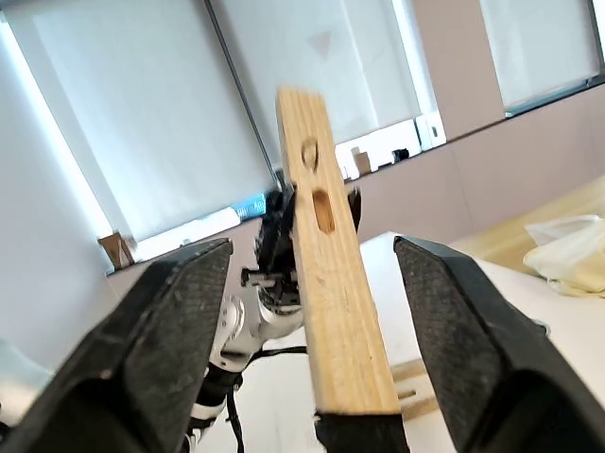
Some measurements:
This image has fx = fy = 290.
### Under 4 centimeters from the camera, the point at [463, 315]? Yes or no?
no

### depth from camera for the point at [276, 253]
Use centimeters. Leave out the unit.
24.2

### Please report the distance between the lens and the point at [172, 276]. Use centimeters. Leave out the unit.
6.8

